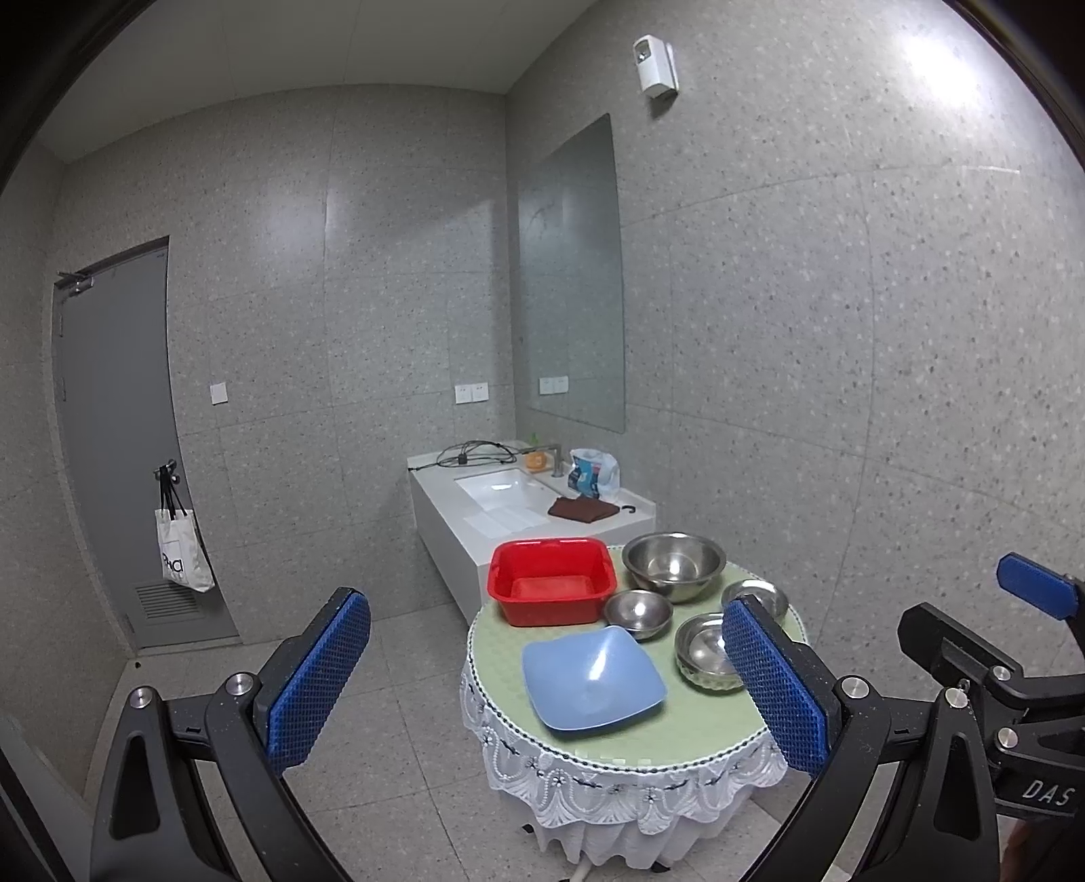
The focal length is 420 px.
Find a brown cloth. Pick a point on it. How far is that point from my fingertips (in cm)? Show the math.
Where the fingertips would meet: at (540, 581), depth: about 13.1 cm
Brown cloth: at (585, 509), depth: about 136.7 cm
Ahead = object depth - fingertip depth = 136.7 - 13.1 = 123.6 cm
Right of the fingertips: about 14.6 cm
Down from the fingertips: about 8.9 cm
Total distance = sqrt(ahead^2 + right^2 + down^2) = sqrt(123.6^2 + 14.6^2 + 8.9^2) = 124.8 cm
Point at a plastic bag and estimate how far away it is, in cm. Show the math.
Pixel: (597, 475)
Edge pixels: (590, 496), (599, 450)
Size in the image = sqrt((599 - 590)^2 + (496 - 450)^2) = 47 px
Actual size: about 16.5 cm
Depth = focal length * actual size / size in the image = 420 * 16.5 / 47 = 147.4 cm
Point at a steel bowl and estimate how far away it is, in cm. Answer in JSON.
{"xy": [635, 610], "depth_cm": 68.2}
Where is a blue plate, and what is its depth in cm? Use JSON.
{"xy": [593, 678], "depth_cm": 54.6}
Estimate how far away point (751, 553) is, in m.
0.981
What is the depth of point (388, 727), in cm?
138.8
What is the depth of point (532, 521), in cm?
134.0
